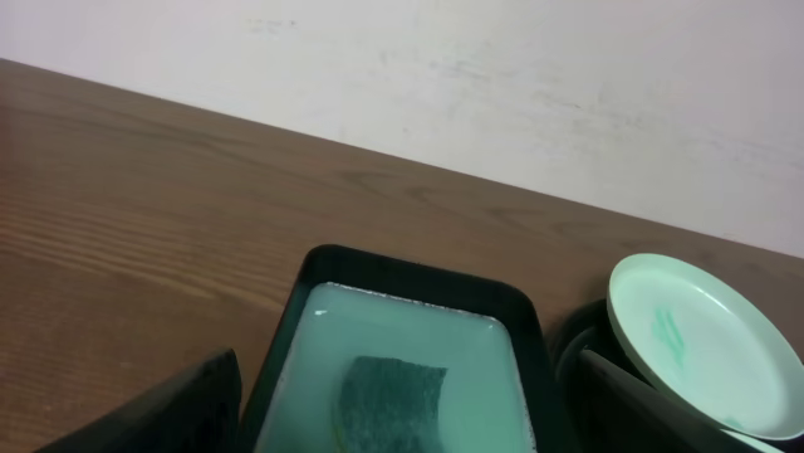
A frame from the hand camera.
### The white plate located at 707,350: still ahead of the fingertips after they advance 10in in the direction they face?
no

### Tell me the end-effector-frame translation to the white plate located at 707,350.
right: 28.3cm / down: 19.7cm / forward: 21.8cm

